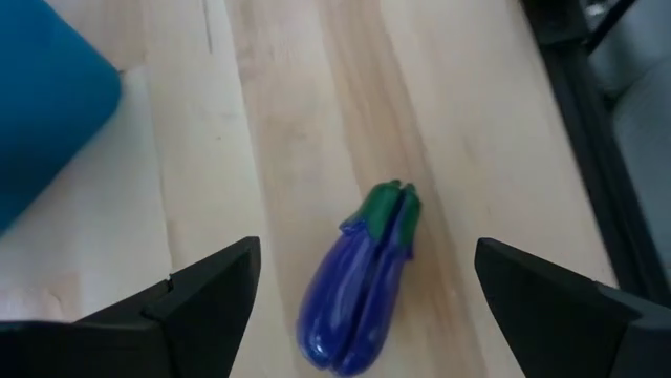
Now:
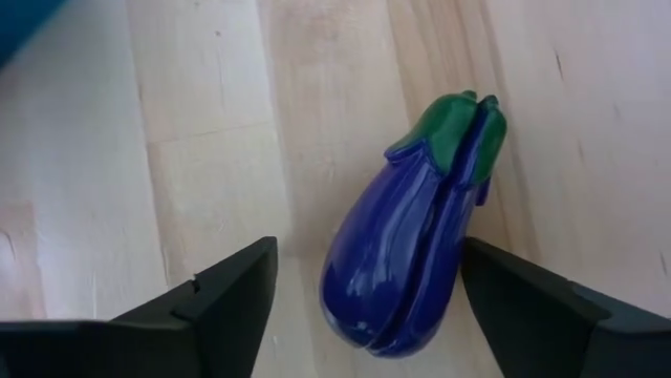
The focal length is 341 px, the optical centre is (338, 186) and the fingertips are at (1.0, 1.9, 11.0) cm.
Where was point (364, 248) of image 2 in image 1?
[326, 294]
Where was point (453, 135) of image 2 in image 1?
[383, 214]
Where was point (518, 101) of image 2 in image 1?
[442, 181]
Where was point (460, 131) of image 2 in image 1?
[388, 211]
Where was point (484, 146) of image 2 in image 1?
[405, 220]
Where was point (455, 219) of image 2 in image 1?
[386, 273]
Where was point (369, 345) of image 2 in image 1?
[331, 368]
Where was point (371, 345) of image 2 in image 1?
[332, 367]
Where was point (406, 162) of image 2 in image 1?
[354, 232]
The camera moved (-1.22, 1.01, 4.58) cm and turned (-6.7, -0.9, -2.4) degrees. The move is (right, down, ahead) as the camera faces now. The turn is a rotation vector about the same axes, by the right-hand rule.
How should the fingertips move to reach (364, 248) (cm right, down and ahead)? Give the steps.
In image 1: (326, 294)
Lens distortion: small
Without the rotation = (326, 294) rotated by (6.7, 0.9, 2.4) degrees = (328, 251)
Shift in x = 328 - 364 = -36 px
Pixels from centre = 328 - 338 = -10 px
Depth = (focal length * move right - pixels from centre * move ahead) / shift = (341 * (-1.22) - (-10) * 4.58) / (-36) = (-416.02 - (-45.8)) / (-36) = -370.22 / (-36) = 10.3 cm
Right of the camera = (x - centre x) * depth / focal length = (364 - 338) * 10.3 / 341 = 0.8 cm
Down from the camera = (y - centre y) * depth / focal length = (248 - 186) * 10.3 / 341 = 1.9 cm
Offset = (right, down, depth) - fingertips = (0.8, 1.9, 10.3) - (1.0, 1.9, 11.0) = (-0.2, 0.0, -0.7) cm
Is that point where the fingertips would close? yes
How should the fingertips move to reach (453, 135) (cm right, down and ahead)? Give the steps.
In image 1: (383, 214)
Lens distortion: small
Without the rotation = (383, 214) rotated by (6.7, 0.9, 2.4) degrees = (388, 176)
Shift in x = 388 - 453 = -65 px
Pixels from centre = 388 - 338 = 50 px
Depth = (focal length * move right - pixels from centre * move ahead) / shift = (341 * (-1.22) - 50 * 4.58) / (-65) = (-416.02 - 229) / (-65) = -645.02 / (-65) = 9.9 cm
Right of the camera = (x - centre x) * depth / focal length = (453 - 338) * 9.9 / 341 = 3.3 cm
Down from the camera = (y - centre y) * depth / focal length = (135 - 186) * 9.9 / 341 = -1.5 cm
Offset = (right, down, depth) - fingertips = (3.3, -1.5, 9.9) - (1.0, 1.9, 11.0) = (2.3, -3.4, -1.1) cm
Is that point where the fingertips would close? no
